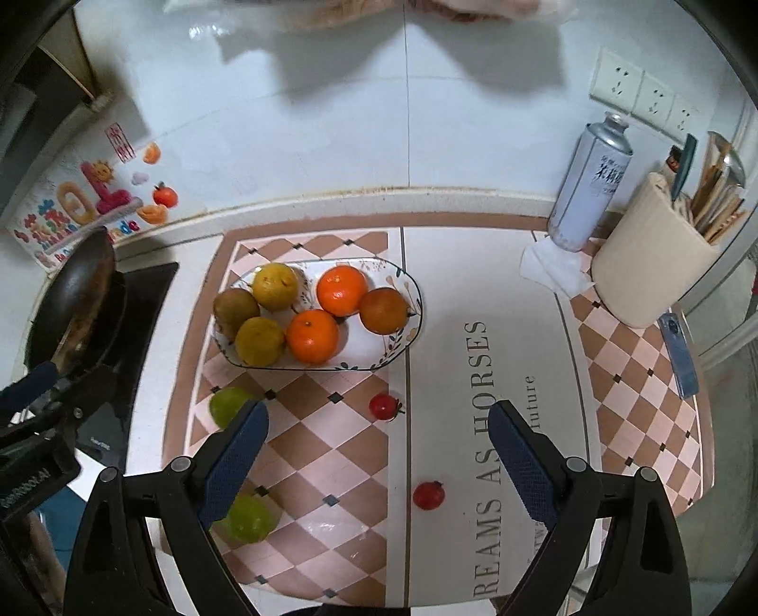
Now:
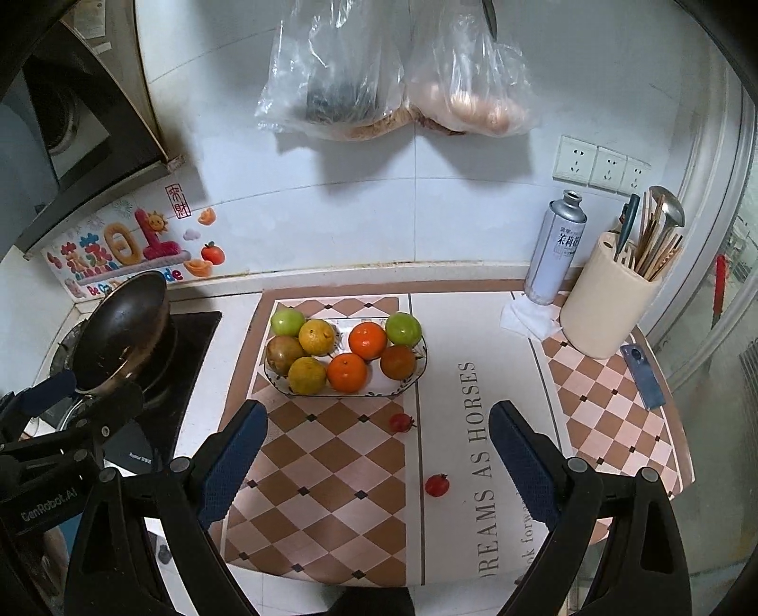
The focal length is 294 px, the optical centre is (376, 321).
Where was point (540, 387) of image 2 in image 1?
[568, 360]
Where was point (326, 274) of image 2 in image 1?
[296, 206]
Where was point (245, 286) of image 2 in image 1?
[204, 229]
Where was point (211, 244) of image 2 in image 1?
[161, 185]
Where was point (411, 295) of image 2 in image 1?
[404, 229]
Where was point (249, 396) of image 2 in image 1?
[201, 365]
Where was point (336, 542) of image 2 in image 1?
[303, 555]
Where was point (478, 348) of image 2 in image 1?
[491, 303]
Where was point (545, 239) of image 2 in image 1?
[580, 168]
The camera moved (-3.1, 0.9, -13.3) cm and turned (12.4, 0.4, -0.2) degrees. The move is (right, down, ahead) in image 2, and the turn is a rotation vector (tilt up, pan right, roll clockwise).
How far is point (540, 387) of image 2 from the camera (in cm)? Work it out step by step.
In image 1: (568, 360)
Lens distortion: too large to triangulate
Estimated depth: about 44.5 cm
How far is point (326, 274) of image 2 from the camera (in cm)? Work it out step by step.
In image 1: (296, 206)
Lens distortion: too large to triangulate
Estimated depth: about 62.4 cm
